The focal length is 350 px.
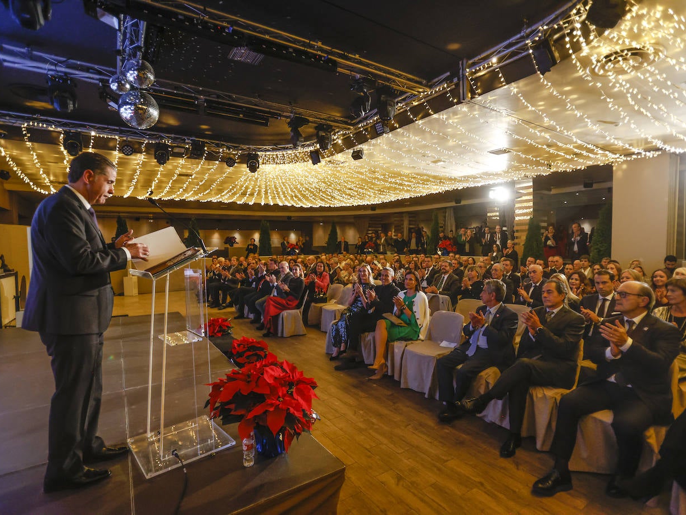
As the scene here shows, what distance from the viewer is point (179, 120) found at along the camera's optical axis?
20.6 ft

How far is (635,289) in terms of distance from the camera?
2.32 meters

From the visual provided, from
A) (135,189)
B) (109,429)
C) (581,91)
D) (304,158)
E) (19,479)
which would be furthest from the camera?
(135,189)

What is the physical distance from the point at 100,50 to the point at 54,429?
4.11 meters

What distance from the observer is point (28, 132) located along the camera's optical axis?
5.98 m

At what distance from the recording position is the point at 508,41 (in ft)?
11.7

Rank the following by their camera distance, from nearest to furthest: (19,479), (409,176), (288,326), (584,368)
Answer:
(19,479) < (584,368) < (288,326) < (409,176)

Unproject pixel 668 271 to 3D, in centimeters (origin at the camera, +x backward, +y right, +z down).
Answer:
(-601, 571, 24)

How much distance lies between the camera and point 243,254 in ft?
61.1

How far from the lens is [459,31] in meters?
3.46

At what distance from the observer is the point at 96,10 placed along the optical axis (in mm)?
2963

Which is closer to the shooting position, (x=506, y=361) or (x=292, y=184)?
(x=506, y=361)

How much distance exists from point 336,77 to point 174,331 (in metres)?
3.61

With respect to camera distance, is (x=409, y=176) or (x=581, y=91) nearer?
(x=581, y=91)

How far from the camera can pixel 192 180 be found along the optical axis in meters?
10.4

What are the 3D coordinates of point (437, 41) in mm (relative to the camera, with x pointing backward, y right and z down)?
(-3626, 988, -2241)

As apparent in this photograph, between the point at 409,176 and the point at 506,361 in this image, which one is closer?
the point at 506,361

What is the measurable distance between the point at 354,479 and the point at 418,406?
1228 millimetres

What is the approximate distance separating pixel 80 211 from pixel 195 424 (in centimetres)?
138

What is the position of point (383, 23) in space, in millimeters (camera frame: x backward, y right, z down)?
(-3334, 387, -2222)

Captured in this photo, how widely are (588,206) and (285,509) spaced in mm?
15382

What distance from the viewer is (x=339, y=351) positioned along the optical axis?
473 cm

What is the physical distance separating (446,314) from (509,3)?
2.96 metres
